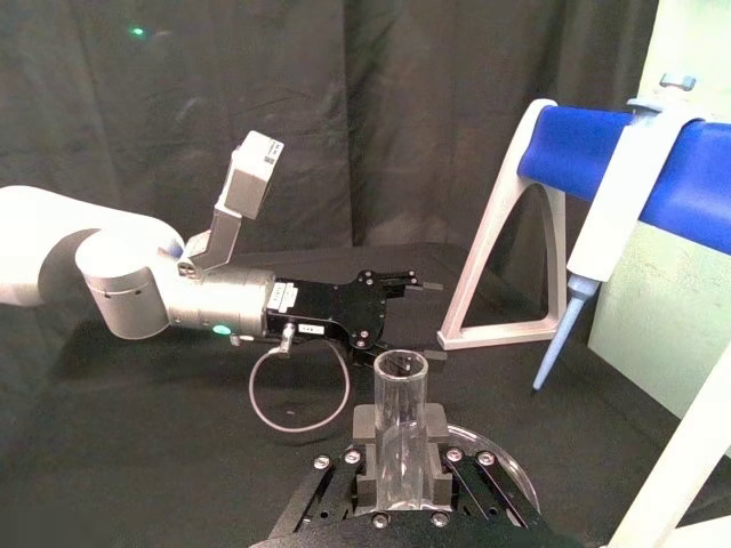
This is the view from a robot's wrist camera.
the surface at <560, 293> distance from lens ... 53.7 cm.
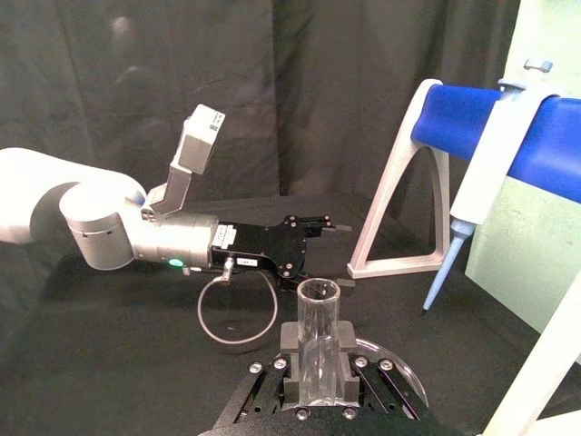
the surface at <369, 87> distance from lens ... 77.4 cm.
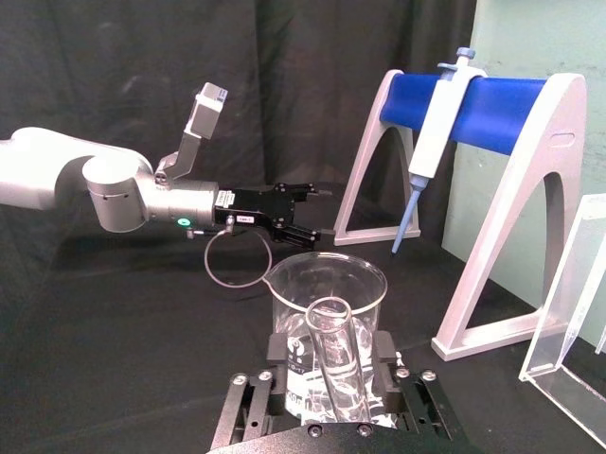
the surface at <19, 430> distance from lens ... 30.2 cm.
